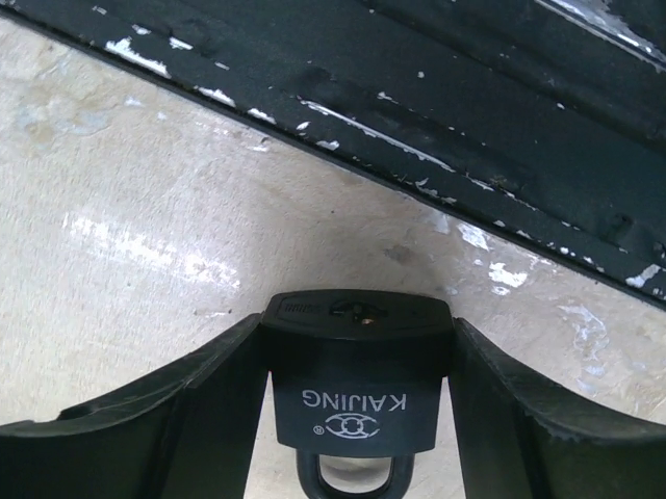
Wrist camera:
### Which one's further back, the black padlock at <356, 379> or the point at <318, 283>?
point at <318, 283>

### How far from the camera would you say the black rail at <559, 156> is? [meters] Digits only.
0.13

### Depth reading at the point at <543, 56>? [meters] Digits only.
0.12

